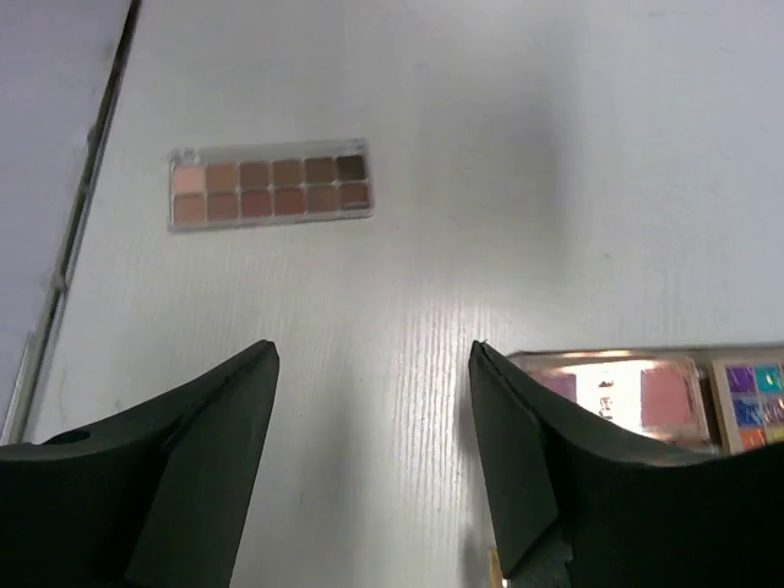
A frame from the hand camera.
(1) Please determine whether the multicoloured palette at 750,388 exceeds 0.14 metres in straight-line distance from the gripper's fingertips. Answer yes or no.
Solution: Yes.
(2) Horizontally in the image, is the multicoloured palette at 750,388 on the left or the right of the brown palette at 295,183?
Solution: right
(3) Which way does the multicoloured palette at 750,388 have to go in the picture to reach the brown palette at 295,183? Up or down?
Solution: up
